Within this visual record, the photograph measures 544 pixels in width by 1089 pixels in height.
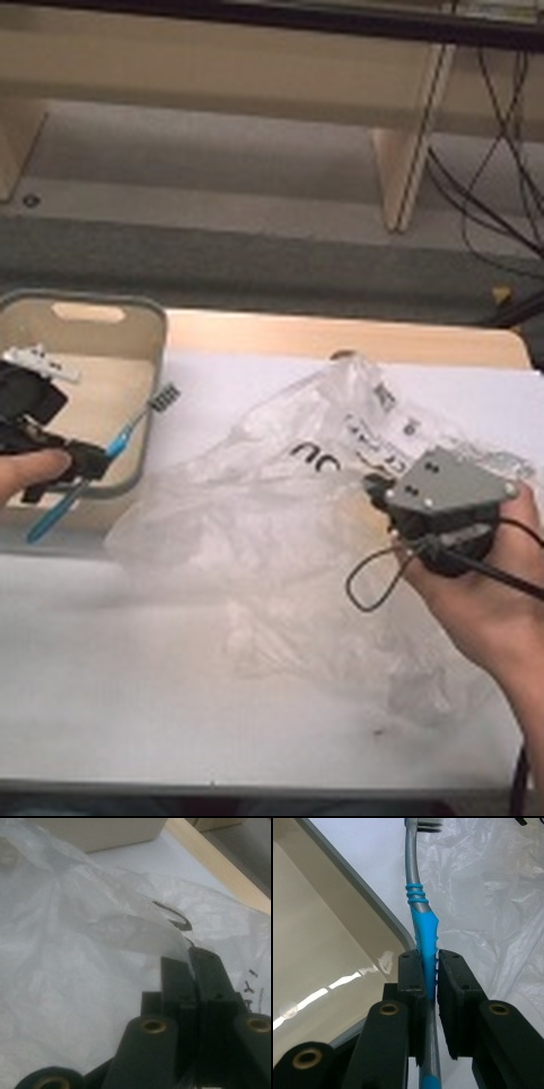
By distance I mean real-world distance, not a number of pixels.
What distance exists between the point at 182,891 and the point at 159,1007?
218 millimetres

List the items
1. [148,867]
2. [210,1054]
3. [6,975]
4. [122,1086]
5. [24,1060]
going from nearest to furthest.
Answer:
[122,1086]
[210,1054]
[24,1060]
[6,975]
[148,867]

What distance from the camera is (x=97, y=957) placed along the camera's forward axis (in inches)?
11.07

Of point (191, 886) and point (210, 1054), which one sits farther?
point (191, 886)

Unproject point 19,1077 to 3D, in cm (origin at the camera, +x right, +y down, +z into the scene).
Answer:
(-7.6, 8.2, 21.6)

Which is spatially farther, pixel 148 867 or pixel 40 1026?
pixel 148 867

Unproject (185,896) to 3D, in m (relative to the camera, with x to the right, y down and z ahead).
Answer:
(0.046, -0.052, 0.289)

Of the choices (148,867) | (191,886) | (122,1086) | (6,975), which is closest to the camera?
(122,1086)

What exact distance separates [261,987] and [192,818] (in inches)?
68.39

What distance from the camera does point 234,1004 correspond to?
77 mm

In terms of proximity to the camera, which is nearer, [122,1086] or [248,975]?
[122,1086]

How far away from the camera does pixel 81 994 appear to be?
26.4cm

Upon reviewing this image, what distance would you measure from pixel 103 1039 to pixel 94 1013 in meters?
0.022

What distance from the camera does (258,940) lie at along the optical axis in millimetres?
299

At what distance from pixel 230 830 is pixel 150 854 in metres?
1.846

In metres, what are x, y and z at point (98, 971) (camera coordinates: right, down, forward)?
(-0.031, 0.015, 0.279)

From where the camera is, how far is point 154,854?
1.367 feet

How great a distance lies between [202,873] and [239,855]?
63.41 inches

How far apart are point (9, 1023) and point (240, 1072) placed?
0.669 feet

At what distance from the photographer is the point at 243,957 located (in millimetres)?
294

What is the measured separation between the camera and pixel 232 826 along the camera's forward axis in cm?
206.5

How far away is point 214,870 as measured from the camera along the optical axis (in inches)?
18.29

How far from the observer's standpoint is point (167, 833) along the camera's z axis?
0.456m
